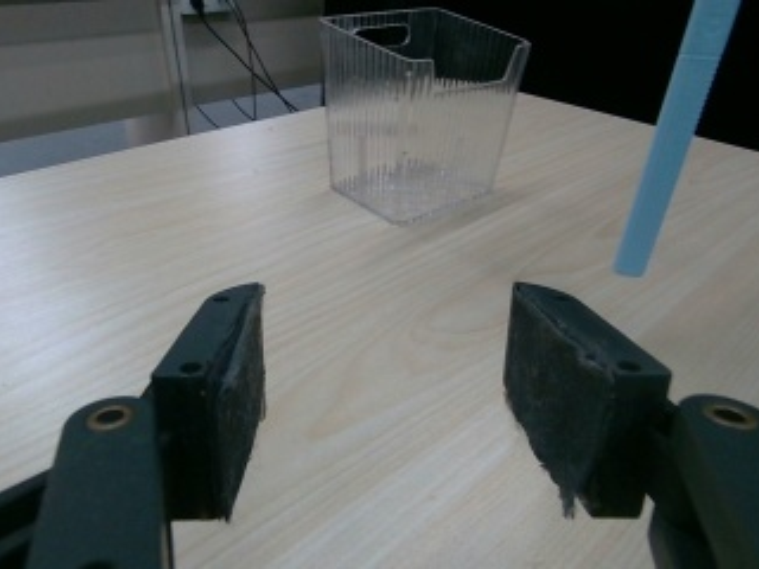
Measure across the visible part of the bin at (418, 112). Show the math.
True size ~ 12.5 cm
Opposite edges: (327, 120), (511, 111)
Apparent size = sqrt((511 - 327)**2 + (120 - 111)**2) = 184 px
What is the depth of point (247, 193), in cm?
38.0
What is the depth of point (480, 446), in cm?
19.9
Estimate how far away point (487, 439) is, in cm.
20.2
